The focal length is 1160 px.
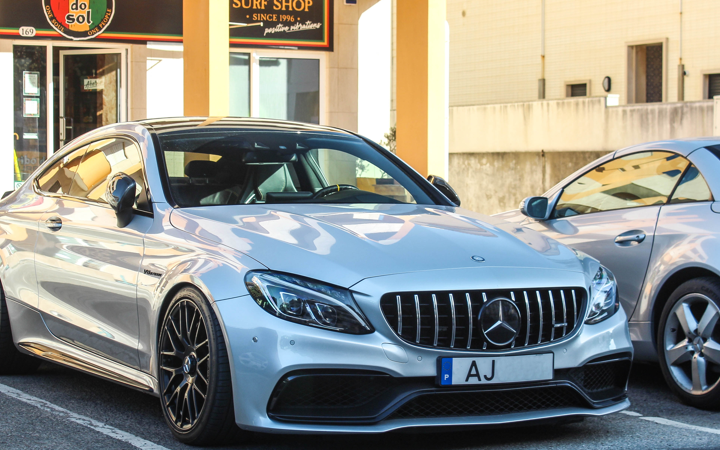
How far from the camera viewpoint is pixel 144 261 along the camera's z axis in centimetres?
542

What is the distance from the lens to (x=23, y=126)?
17.3 m

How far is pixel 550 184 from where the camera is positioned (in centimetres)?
2709

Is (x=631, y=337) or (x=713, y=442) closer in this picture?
(x=713, y=442)

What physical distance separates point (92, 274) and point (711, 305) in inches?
123

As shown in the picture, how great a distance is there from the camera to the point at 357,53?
19377mm

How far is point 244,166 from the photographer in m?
5.93

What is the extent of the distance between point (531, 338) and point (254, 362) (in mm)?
1163

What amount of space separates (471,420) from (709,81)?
26.8 meters

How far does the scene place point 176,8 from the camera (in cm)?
1804

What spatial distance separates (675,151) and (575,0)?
26.8m

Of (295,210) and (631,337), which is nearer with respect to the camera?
(295,210)

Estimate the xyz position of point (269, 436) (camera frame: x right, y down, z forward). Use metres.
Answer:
(-0.41, 0.96, 5.27)

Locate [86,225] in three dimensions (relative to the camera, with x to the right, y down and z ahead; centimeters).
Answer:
(-142, 0, 601)

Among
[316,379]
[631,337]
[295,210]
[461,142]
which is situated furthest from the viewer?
[461,142]

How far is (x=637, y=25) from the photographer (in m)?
31.0

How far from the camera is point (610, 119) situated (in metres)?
25.4

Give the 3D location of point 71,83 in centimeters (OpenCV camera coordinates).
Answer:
(-443, -218, 1778)

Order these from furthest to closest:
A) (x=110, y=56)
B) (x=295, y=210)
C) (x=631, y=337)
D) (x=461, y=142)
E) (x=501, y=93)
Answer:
(x=501, y=93) > (x=461, y=142) > (x=110, y=56) > (x=631, y=337) > (x=295, y=210)

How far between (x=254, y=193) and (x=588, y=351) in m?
1.83

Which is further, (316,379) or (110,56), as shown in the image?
(110,56)

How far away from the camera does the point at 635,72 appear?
104 ft

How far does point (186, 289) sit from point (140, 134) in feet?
4.63
